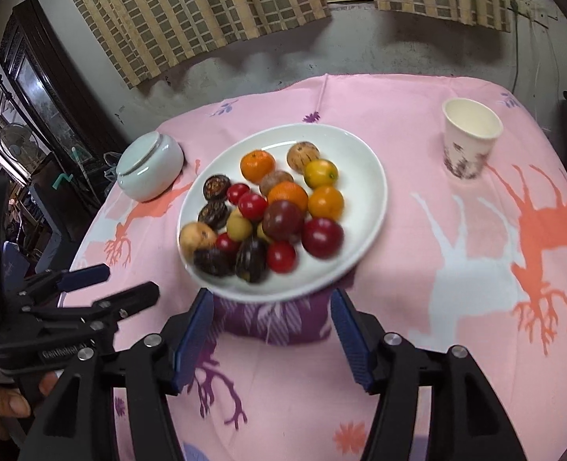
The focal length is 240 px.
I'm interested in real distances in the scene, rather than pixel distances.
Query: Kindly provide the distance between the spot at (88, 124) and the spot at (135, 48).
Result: Around 53.7 cm, point to point.
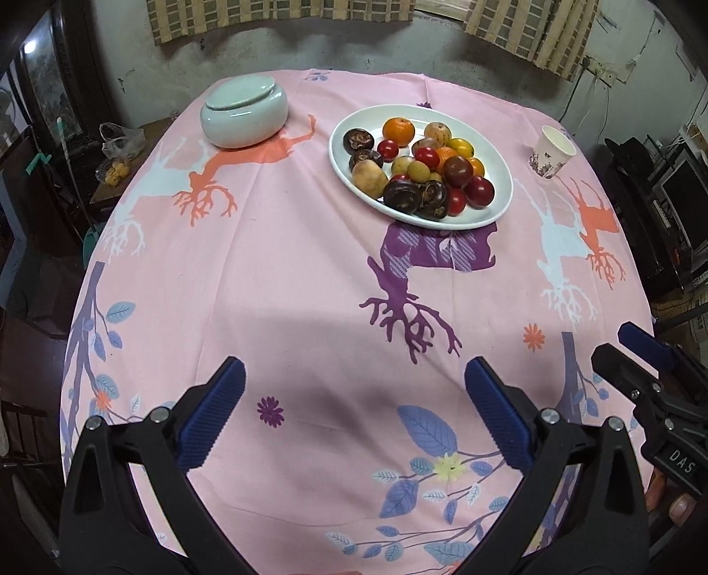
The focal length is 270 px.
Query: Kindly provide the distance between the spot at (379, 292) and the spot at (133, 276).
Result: Around 28.7 cm, point to point.
